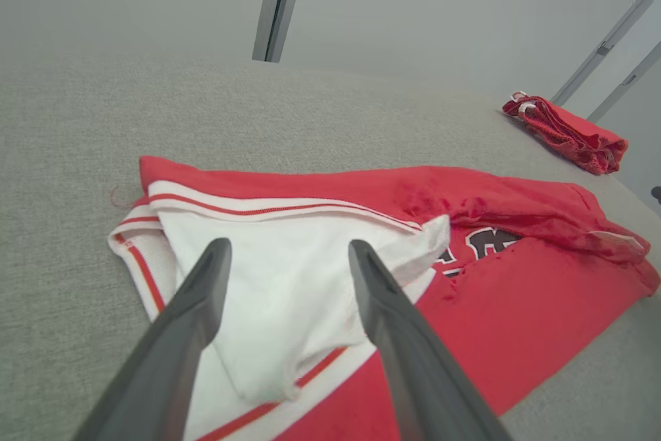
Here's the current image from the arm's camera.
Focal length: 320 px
the garment at (x=582, y=142) measured length	7 inches
the garment at (x=582, y=142) camera distance	17 inches
